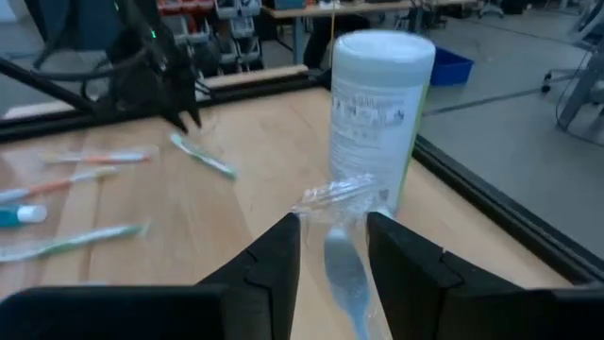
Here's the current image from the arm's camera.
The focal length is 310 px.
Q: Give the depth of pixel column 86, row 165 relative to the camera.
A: About 52.1 centimeters.
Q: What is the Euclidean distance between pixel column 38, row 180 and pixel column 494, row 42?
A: approx 481.8 centimeters
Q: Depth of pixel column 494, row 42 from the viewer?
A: Maybe 392.7 centimeters.
